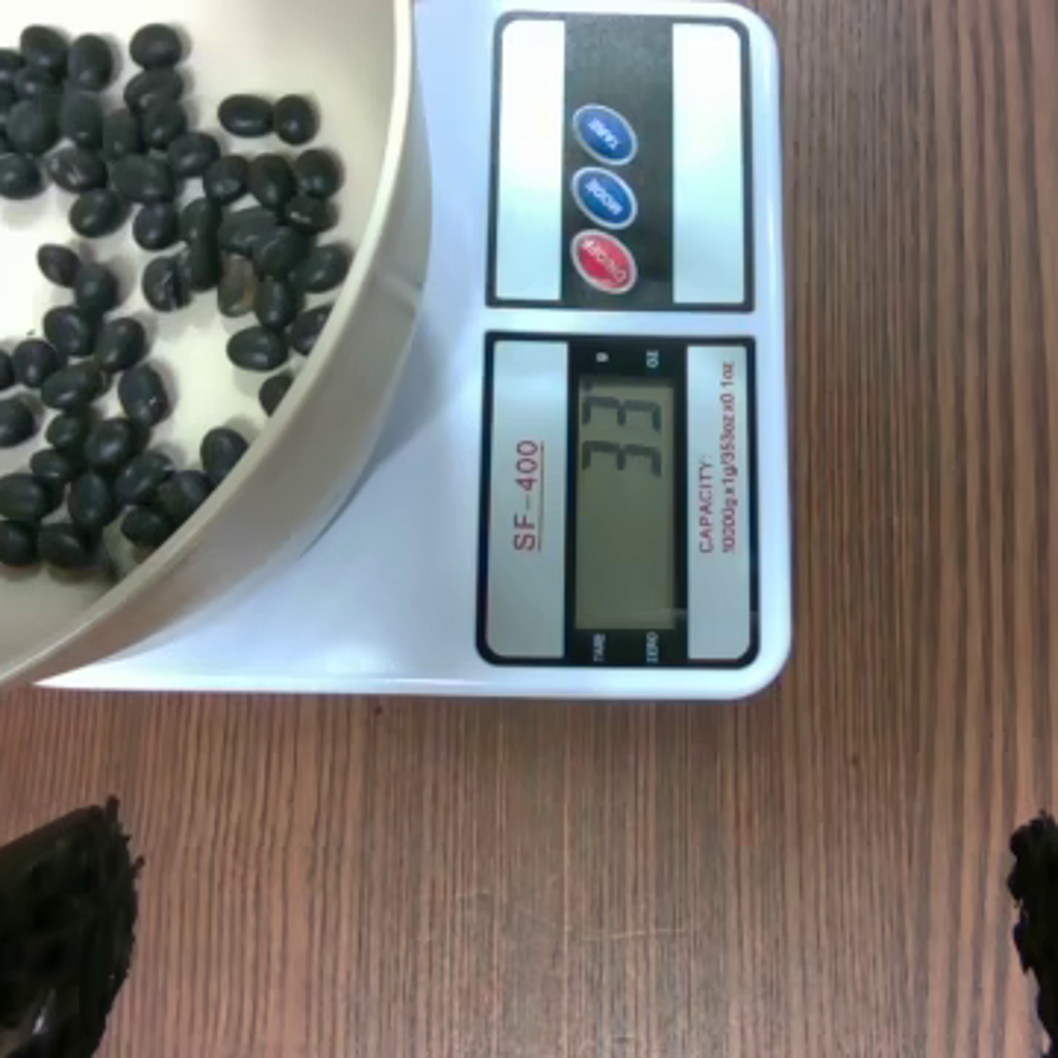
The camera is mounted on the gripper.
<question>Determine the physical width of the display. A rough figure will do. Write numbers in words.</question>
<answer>twenty millimetres</answer>
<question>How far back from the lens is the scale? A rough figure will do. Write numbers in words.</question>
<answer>one hundred ninety-one millimetres</answer>
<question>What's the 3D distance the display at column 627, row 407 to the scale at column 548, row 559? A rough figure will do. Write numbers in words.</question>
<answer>thirty-five millimetres</answer>
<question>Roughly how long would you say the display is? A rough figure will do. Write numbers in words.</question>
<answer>fifty-two millimetres</answer>
